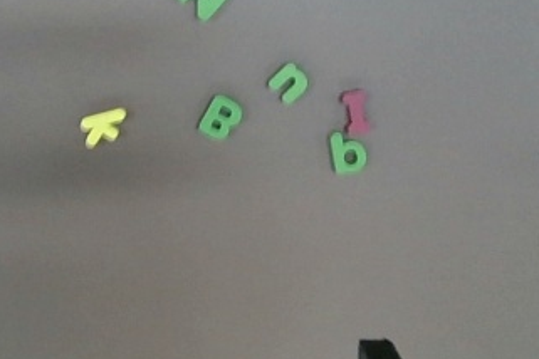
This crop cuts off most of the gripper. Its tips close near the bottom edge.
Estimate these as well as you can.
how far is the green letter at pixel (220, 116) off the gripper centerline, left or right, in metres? Estimate: 0.021 metres to the right.
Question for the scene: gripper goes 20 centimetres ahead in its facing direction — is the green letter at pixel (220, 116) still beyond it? yes
